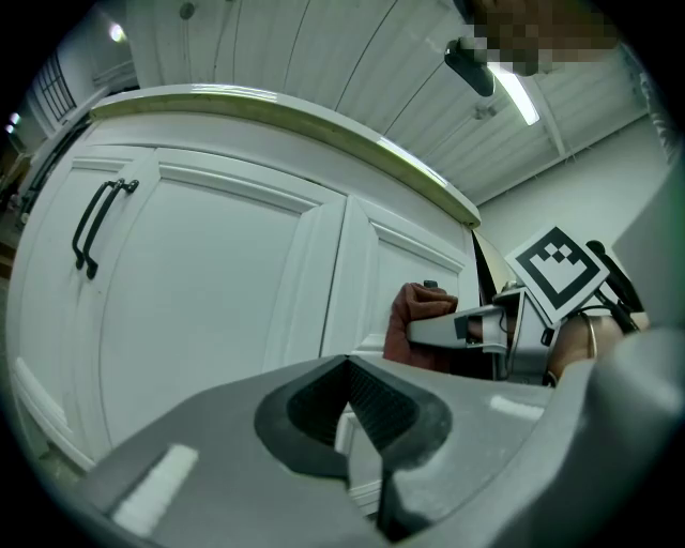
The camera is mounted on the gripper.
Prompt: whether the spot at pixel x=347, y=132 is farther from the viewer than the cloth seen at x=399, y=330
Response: yep

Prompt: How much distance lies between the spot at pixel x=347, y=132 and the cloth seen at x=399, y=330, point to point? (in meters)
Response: 0.290

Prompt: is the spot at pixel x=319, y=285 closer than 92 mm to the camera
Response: nope

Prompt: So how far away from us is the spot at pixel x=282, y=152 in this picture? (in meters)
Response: 0.185

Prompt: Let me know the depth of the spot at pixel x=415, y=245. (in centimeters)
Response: 23.1

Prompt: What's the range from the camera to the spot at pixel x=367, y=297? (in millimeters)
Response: 184

